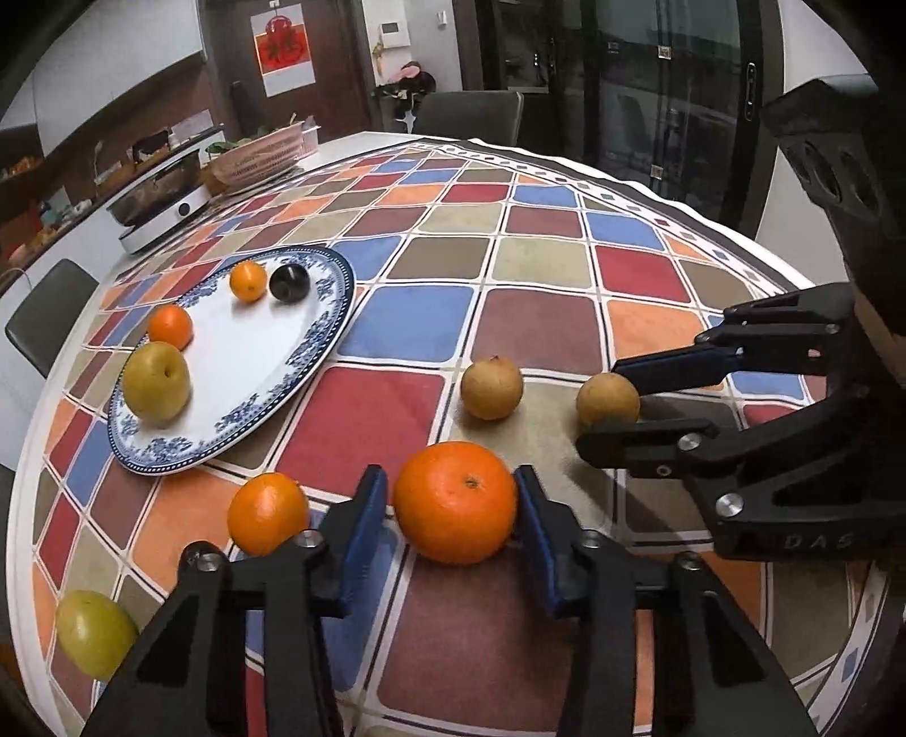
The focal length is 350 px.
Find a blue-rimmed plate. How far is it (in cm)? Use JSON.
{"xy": [238, 352], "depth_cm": 19.9}
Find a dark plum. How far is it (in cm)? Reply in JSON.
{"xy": [289, 282], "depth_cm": 21.3}
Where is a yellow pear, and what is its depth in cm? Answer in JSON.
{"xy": [156, 380], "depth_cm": 14.4}
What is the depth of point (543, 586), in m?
0.072
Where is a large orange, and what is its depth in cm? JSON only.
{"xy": [456, 502], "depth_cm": 9.4}
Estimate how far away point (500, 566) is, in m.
0.110
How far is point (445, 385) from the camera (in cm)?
16.5
